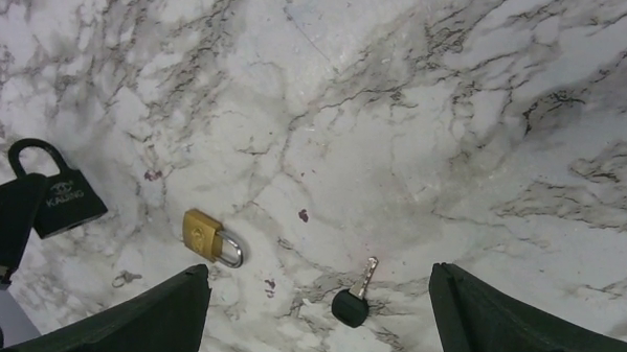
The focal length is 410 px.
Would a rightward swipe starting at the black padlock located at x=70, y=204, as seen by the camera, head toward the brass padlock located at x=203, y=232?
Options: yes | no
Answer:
yes
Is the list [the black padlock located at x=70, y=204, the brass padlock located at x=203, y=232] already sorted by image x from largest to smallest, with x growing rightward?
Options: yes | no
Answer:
no
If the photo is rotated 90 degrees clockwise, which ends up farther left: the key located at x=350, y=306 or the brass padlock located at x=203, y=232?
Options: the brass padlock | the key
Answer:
the key
